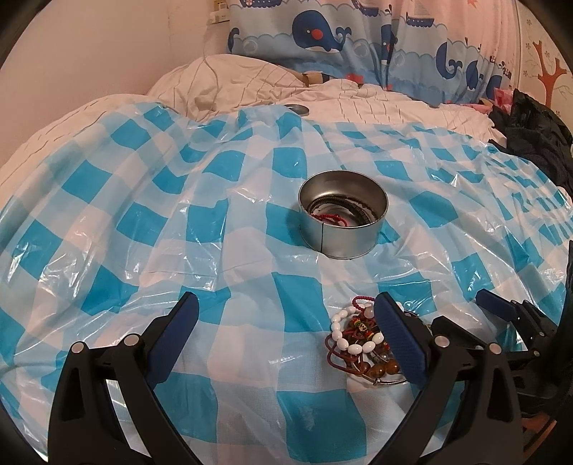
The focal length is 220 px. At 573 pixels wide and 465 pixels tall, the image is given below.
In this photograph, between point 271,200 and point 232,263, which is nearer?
point 232,263

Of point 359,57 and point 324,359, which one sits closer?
point 324,359

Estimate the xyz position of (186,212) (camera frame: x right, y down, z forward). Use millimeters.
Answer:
(-117, -25, 245)

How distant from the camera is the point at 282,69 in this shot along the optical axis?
0.794 metres

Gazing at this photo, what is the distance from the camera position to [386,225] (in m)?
0.256

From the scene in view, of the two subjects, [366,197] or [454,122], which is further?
[454,122]

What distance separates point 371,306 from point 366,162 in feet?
0.826

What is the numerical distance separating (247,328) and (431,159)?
458mm

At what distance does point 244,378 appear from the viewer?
123mm

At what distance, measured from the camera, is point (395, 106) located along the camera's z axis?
631mm

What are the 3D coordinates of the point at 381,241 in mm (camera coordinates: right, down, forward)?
(113, 10, 242)

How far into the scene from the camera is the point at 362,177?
0.251 m

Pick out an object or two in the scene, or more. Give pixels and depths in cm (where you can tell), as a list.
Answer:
- blue-and-white checked plastic sheet (143, 229): 22.9 cm
- whale-print curtain (358, 39)
- round metal tin (343, 224)
- striped white duvet (251, 82): 73.2 cm

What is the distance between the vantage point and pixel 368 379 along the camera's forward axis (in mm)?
122

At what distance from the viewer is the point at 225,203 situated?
255 mm

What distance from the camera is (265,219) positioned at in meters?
0.241

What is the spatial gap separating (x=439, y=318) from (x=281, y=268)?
0.467 ft

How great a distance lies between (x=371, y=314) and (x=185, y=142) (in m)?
0.435
